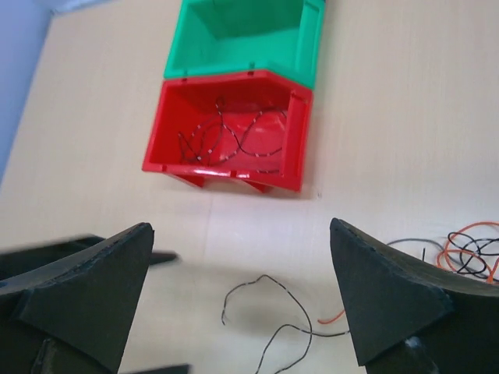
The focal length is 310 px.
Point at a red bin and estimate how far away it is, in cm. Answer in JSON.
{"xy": [236, 126], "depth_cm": 41.2}
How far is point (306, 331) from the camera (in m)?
0.32
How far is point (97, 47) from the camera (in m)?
0.59
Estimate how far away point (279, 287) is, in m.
0.34
